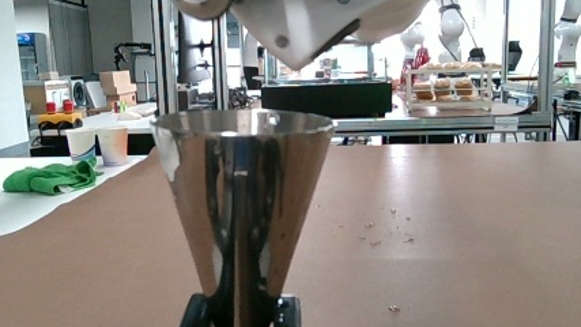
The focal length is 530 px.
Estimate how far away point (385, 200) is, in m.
0.795
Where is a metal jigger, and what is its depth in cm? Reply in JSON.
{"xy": [242, 169], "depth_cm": 11.6}
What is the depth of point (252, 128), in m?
0.147
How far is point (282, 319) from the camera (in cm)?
14.4
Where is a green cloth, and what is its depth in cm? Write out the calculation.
Location: (56, 179)
Endpoints: (3, 184), (96, 174)
Size in pixels = √((96 − 3)² + (184 − 174)²) = 94 px
Actual size ≈ 16.9 cm
Depth = focal length × actual size ÷ size in pixels = 530 × 16.9 ÷ 94 = 95.3 cm
